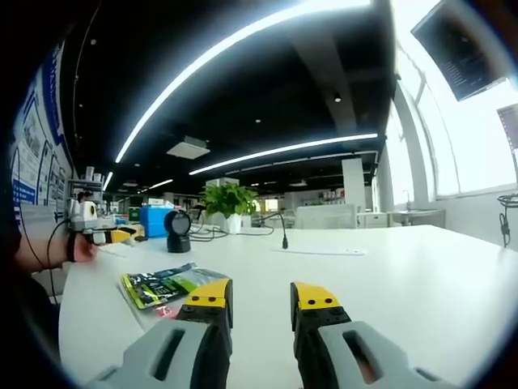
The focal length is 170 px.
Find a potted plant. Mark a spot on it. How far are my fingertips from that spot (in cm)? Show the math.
Where the fingertips would meet: pixel (283, 270), depth ≈ 12.8 cm
Potted plant: pixel (231, 200), depth ≈ 96.8 cm
Ahead = object depth - fingertip depth = 96.8 - 12.8 = 84.0 cm
Right of the fingertips ≈ -22.8 cm
Down from the fingertips ≈ -5.1 cm
Total distance = √(ahead² + right² + down²) = √(84.0² + (-22.8)² + (-5.1)²) = 87.2 cm
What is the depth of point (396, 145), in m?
2.48
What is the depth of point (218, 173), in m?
5.36
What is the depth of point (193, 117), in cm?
290.3
